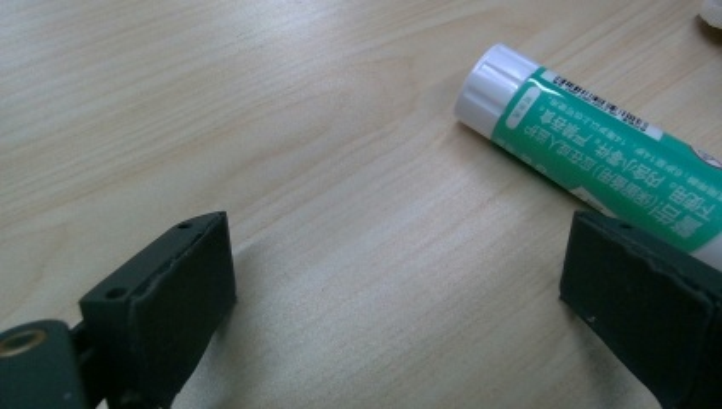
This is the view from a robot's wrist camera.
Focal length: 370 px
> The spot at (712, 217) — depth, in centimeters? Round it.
9 cm
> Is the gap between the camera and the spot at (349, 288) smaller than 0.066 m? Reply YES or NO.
NO
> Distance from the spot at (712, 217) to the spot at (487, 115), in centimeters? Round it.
6 cm
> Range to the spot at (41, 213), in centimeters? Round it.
12 cm
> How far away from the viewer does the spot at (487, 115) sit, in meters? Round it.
0.11 m
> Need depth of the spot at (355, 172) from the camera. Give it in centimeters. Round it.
12 cm
